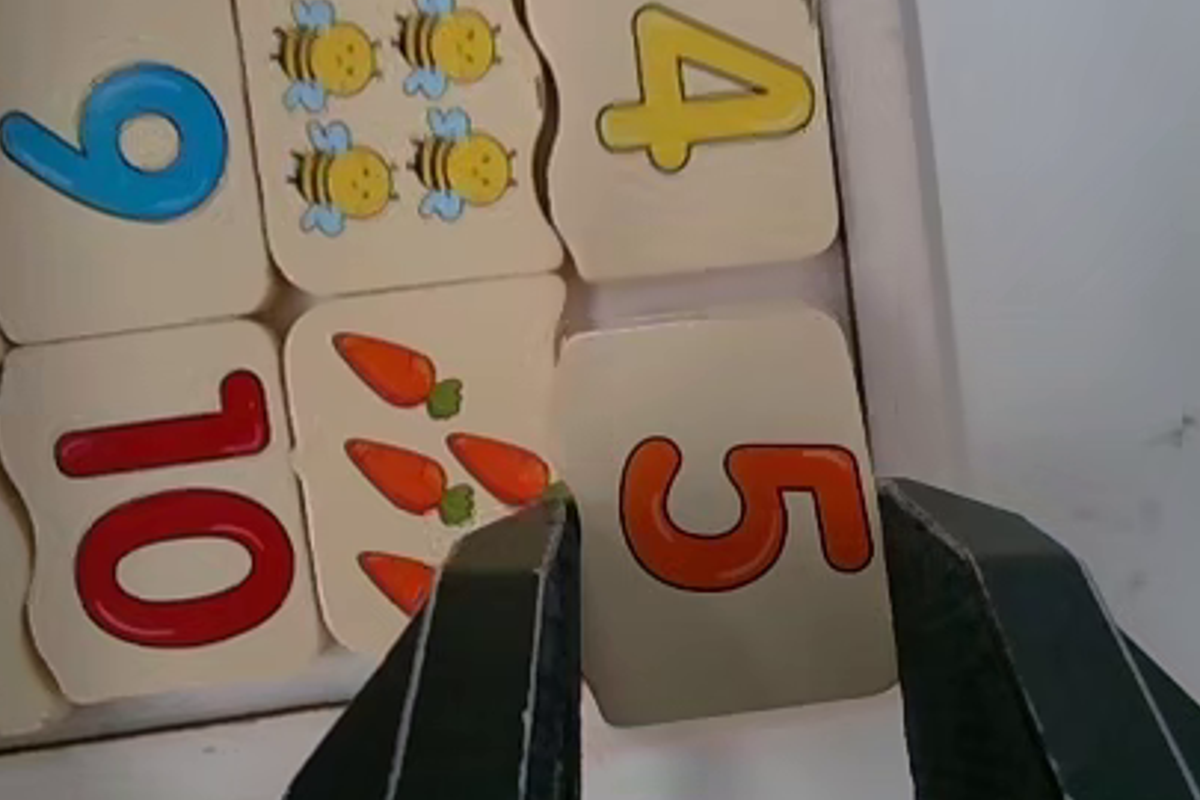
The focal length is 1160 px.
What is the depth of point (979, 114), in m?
0.116
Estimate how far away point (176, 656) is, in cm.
11.5
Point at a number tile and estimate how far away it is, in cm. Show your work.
Pixel: (715, 460)
Endpoints: (697, 321), (745, 710)
Size in the image = sqrt((745 - 697)**2 + (710 - 321)**2) = 392 px
Real size ~ 3.4 cm
Depth = focal length * real size / size in the image = 1160 * 3.4 / 392 = 10.1 cm
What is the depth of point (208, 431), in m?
0.113
